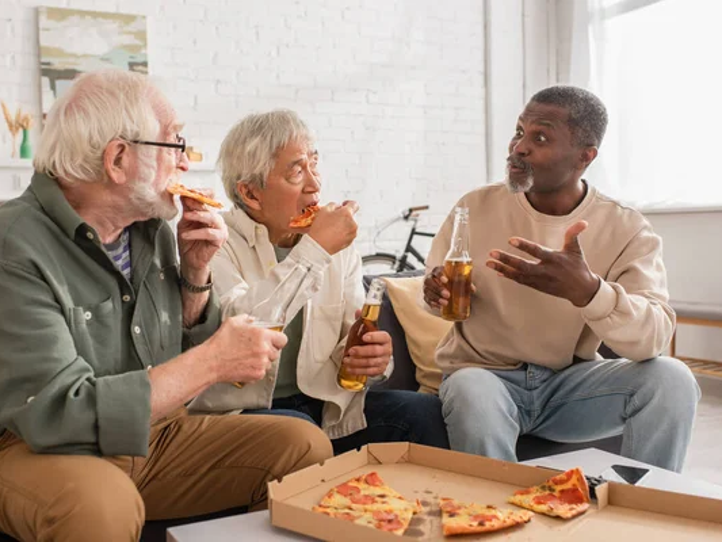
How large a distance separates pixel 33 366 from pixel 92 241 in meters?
0.28

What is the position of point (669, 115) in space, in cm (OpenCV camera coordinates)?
(216, -109, 572)

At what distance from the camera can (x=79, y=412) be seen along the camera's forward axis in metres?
1.28

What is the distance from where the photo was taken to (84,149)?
151 centimetres

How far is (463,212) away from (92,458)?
1.11m

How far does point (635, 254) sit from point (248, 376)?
1177 mm

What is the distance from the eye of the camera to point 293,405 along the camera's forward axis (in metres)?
2.01

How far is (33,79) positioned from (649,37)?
4315mm

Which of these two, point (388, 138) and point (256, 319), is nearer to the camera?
point (256, 319)

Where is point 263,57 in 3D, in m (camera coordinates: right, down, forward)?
(-0.73, -1.59, 6.05)

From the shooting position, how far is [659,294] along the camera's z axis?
207cm

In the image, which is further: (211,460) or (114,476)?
(211,460)

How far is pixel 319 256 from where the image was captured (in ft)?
5.71

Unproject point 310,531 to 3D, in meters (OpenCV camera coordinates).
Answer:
(-0.07, 0.38, 1.19)

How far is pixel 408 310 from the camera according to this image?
99.8 inches

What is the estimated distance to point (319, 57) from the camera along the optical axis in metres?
6.26

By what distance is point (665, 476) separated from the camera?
5.21 ft

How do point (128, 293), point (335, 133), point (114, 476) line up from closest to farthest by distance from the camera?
point (114, 476) < point (128, 293) < point (335, 133)

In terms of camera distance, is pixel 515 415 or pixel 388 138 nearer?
pixel 515 415

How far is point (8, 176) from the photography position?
5134 millimetres

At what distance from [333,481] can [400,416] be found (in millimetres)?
714

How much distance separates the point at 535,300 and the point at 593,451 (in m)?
0.53

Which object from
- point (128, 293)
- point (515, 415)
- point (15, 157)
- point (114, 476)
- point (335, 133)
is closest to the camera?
point (114, 476)
